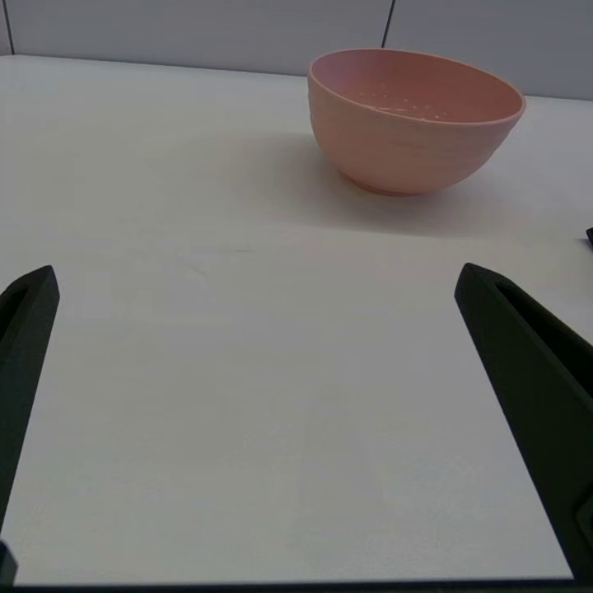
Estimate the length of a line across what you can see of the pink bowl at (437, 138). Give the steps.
Physical span ≈ 12.6 cm
Edge pixels: (311, 121), (516, 121)
Span in the image = 516 − 311 = 205 px
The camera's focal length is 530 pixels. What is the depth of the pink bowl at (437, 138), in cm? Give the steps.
Distance = focal length × physical span ÷ span in the image = 530 × 12.6 ÷ 205 = 32.6 cm
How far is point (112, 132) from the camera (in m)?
0.45
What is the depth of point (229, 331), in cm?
27.8
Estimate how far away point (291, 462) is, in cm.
22.1
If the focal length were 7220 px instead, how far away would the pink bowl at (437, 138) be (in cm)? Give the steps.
Distance = focal length × physical span ÷ span in the image = 7220 × 12.6 ÷ 205 = 443.8 cm
